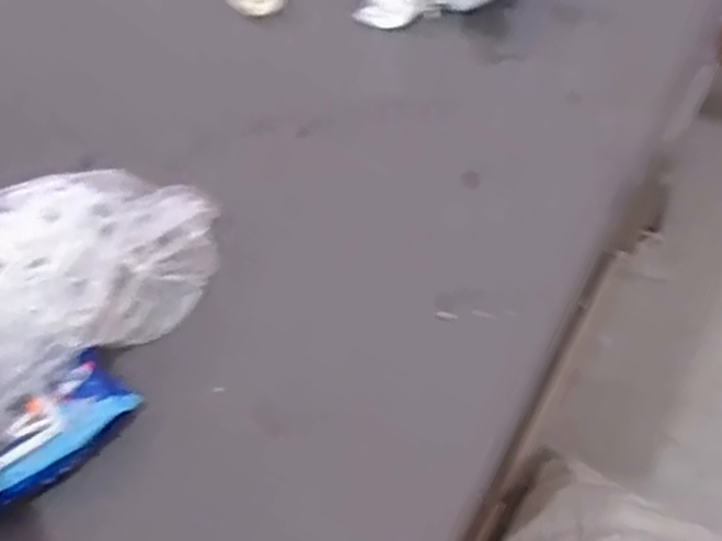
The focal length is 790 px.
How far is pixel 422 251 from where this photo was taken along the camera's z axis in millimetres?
714

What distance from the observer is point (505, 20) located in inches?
34.50

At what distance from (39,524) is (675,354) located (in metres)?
1.18

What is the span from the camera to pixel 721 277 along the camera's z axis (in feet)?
4.75

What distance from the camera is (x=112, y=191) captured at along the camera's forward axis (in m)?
0.73

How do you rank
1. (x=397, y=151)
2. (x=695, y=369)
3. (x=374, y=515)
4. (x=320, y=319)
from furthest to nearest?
(x=695, y=369) > (x=397, y=151) > (x=320, y=319) > (x=374, y=515)

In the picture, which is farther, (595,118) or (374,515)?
(595,118)

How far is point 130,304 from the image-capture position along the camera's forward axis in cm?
70.4

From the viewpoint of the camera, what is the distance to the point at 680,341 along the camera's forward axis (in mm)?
1453

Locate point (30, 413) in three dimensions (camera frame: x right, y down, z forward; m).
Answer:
(-0.269, 0.119, 0.651)

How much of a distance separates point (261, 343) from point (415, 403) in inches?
5.83

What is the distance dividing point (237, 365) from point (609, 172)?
1.268 feet

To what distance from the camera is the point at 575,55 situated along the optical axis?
0.82 m

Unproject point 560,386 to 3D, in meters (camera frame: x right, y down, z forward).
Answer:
(0.346, 0.202, 1.339)

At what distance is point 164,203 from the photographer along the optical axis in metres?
0.74

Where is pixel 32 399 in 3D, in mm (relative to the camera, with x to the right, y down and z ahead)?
(-268, 108, 656)

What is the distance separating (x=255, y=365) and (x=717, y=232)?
1089 millimetres

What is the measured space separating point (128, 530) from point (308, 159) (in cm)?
37.2

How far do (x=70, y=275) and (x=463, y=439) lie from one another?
1.169ft

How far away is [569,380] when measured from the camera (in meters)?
1.35

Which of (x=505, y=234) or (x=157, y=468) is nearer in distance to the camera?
(x=157, y=468)

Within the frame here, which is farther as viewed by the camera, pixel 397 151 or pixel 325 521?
pixel 397 151

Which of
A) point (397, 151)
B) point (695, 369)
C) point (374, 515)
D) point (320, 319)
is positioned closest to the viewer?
point (374, 515)
